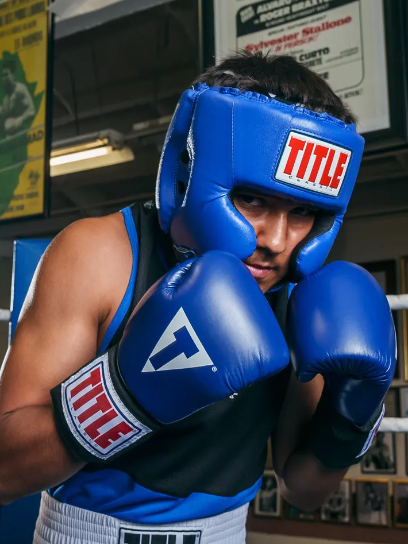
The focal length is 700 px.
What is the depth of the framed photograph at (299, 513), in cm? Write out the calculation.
Edges: (284, 510), (319, 515)
True size ≈ 26.6 cm
Apparent size = √((319 - 284)² + (515 - 510)²) = 35 px
Depth = focal length × true size / apparent size = 700 × 26.6 / 35 = 532.0 cm
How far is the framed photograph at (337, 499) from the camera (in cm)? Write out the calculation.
Edges: (343, 479), (343, 523)
True size ≈ 32.0 cm
Apparent size = 523 - 479 = 44 px
Depth = focal length × true size / apparent size = 700 × 32.0 / 44 = 509.1 cm
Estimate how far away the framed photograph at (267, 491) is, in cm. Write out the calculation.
Edges: (267, 471), (267, 516)
True size ≈ 34.5 cm
Apparent size = 516 - 471 = 45 px
Depth = focal length × true size / apparent size = 700 × 34.5 / 45 = 536.7 cm
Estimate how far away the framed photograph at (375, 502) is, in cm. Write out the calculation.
Edges: (374, 478), (374, 525)
True size ≈ 33.7 cm
Apparent size = 525 - 478 = 47 px
Depth = focal length × true size / apparent size = 700 × 33.7 / 47 = 501.9 cm
